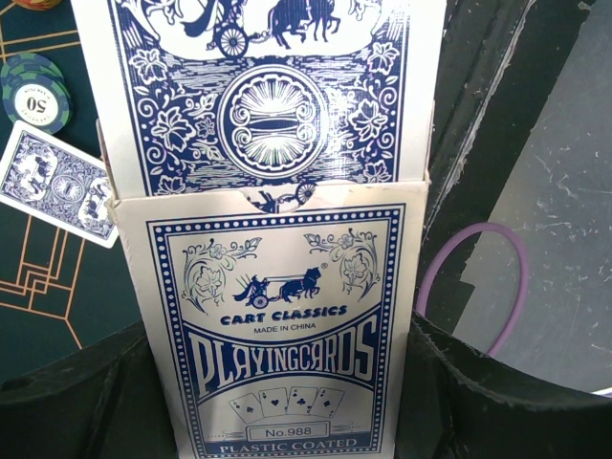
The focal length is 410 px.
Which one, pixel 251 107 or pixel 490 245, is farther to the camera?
pixel 490 245

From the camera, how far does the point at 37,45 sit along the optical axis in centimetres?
27.2

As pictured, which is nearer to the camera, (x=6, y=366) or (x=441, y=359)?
(x=441, y=359)

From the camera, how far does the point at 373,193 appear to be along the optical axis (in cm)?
8.6

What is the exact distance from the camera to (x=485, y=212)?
0.347m

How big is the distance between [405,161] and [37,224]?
0.316 meters

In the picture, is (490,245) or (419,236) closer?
(419,236)

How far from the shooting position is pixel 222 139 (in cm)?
7.9

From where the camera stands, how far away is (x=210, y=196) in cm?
8.3

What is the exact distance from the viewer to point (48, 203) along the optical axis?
297mm

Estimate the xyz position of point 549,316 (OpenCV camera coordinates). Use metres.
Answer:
(0.234, 0.083, 0.388)

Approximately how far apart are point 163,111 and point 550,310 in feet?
1.368

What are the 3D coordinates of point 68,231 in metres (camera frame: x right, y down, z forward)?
(-0.181, 0.002, 0.313)

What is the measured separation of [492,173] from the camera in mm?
337

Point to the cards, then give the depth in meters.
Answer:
(273, 86), 0.076 meters

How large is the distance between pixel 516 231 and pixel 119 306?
0.344 meters

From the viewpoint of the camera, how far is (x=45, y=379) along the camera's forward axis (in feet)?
0.241

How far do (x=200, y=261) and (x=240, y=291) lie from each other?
0.011 m
